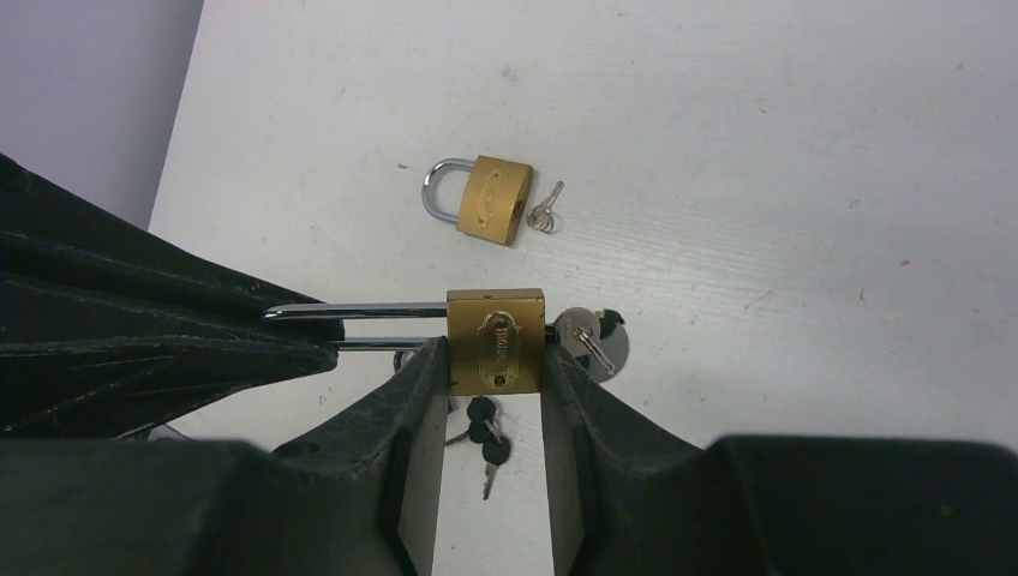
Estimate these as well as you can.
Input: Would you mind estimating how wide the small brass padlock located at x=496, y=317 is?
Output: 2.5 centimetres
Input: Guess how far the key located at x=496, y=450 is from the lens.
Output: 41.2 centimetres
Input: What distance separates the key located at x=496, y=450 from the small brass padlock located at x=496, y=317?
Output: 30.2 centimetres
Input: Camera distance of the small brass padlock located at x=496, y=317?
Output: 13.5 centimetres
